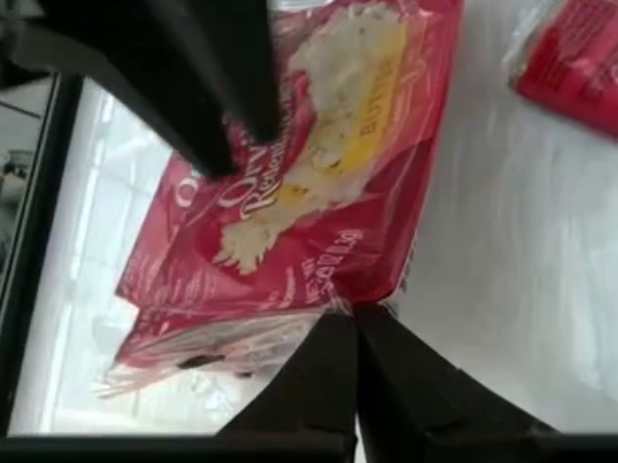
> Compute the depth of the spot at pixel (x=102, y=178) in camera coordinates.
13.6 inches
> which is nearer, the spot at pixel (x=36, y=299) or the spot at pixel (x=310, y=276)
The spot at pixel (x=310, y=276)
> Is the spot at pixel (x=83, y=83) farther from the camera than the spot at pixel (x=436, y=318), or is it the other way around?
The spot at pixel (x=83, y=83)
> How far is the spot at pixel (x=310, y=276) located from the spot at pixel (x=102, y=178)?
10.5 inches
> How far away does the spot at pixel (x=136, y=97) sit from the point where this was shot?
6.4 inches
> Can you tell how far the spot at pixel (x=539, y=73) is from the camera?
6.3 inches
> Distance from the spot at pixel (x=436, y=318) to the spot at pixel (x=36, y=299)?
11.5 inches
